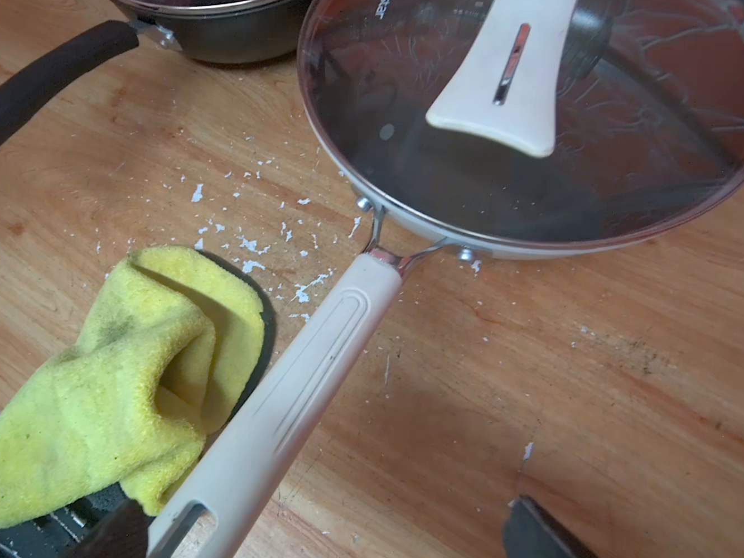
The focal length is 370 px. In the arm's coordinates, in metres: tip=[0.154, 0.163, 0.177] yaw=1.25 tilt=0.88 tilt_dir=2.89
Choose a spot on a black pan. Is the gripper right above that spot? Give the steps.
Black pan: at (226, 22)
Spot straight below the gripper: (351, 495)
Offset right in the image ~ -0.097 m
Offset up in the image ~ 0.342 m
Image right, in the arm's axes = (cos(yaw), sin(yaw)) = (cos(1.25), sin(1.25)) = (0.315, 0.949)
Image up, in the arm's axes = (-sin(yaw), cos(yaw)) = (-0.949, 0.315)
Move = offset right * image right + offset up * image up = -0.097 * (0.315, 0.949) + 0.342 * (-0.949, 0.315) = (-0.355, 0.016) m
Goal = tip + move = (0.154, 0.163) + (-0.355, 0.016) = (-0.201, 0.179) m
Length of the move = sqrt((-0.355)**2 + 0.016**2) = 0.355 m
Lined up (within 0.02 m)? 0.355 >= 0.02, so no
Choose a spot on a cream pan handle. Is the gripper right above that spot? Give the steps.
Cream pan handle: at (234, 479)
Spot straight below the gripper: (351, 495)
Offset right in the image ~ -0.042 m
Offset up in the image ~ 0.008 m
Image right, in the arm's axes = (cos(yaw), sin(yaw)) = (cos(1.25), sin(1.25)) = (0.315, 0.949)
Image up, in the arm's axes = (-sin(yaw), cos(yaw)) = (-0.949, 0.315)
Move = offset right * image right + offset up * image up = -0.042 * (0.315, 0.949) + 0.008 * (-0.949, 0.315) = (-0.021, -0.037) m
Goal = tip + move = (0.154, 0.163) + (-0.021, -0.037) = (0.133, 0.126) m
Length of the move = sqrt((-0.021)**2 + (-0.037)**2) = 0.043 m
Lined up (within 0.02 m)? 0.043 >= 0.02, so no
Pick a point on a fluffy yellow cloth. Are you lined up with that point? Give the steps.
Fluffy yellow cloth: at (115, 414)
Spot straight below the gripper: (351, 495)
Offset right in the image ~ -0.133 m
Offset up in the image ~ 0.040 m
Image right, in the arm's axes = (cos(yaw), sin(yaw)) = (cos(1.25), sin(1.25)) = (0.315, 0.949)
Image up, in the arm's axes = (-sin(yaw), cos(yaw)) = (-0.949, 0.315)
Move = offset right * image right + offset up * image up = -0.133 * (0.315, 0.949) + 0.040 * (-0.949, 0.315) = (-0.080, -0.114) m
Goal = tip + move = (0.154, 0.163) + (-0.080, -0.114) = (0.074, 0.049) m
Length of the move = sqrt((-0.080)**2 + (-0.114)**2) = 0.139 m
Lined up (within 0.02 m)? 0.139 >= 0.02, so no
